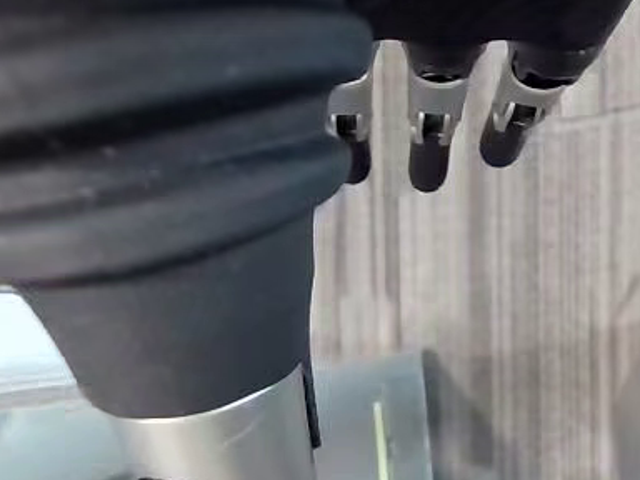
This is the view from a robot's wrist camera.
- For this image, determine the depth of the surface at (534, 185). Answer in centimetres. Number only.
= 58.7
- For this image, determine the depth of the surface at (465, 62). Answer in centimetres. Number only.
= 12.4
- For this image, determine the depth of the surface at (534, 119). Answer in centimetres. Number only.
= 15.3
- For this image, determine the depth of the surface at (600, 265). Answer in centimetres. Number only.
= 53.3
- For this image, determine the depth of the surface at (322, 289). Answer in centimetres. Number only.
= 73.9
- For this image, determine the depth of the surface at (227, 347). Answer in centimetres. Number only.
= 6.3
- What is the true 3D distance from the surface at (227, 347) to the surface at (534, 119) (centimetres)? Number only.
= 12.8
